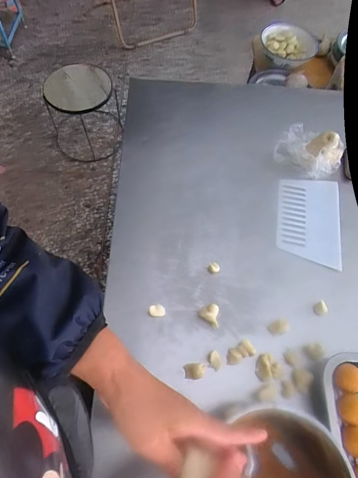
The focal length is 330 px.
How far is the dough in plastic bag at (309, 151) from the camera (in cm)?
66.1
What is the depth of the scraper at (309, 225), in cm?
61.5
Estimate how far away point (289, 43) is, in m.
0.992
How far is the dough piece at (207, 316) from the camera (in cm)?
50.9
